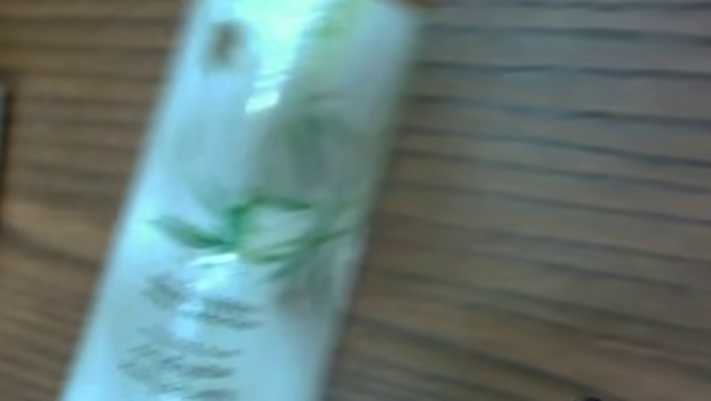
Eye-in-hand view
Operator: Judging by depth only, is pixel <17, 242> nearer to the viewer than pixel <260, 226>? (Y/N)
Robot: N
Operator: I'd like the distance from the camera to pixel <154, 97>. Give it in m.
Robot: Pixel <154, 97> lies at roughly 0.171 meters from the camera.
Operator: How far from the camera would you say pixel <575, 367> is in m?
Robot: The scene depth at pixel <575, 367> is 0.171 meters.
Operator: please estimate depth for pixel <381, 365>
Give it in m.
Robot: The range from the camera to pixel <381, 365> is 0.174 meters.
Operator: What is the distance between pixel <234, 49> and pixel <353, 31>, measured point to point in m?
Robot: The direct distance between pixel <234, 49> and pixel <353, 31> works out to 0.024 meters.
Operator: i need the depth for pixel <234, 49>
Give it in m.
Robot: Pixel <234, 49> is at a depth of 0.130 meters.
Operator: i need the depth for pixel <353, 31>
Give it in m.
Robot: In camera coordinates, pixel <353, 31> has a depth of 0.132 meters.
Operator: I'd like to know the distance between pixel <260, 226> and pixel <575, 367>. Give it in m.
Robot: The straight-line distance between pixel <260, 226> and pixel <575, 367> is 0.087 meters.
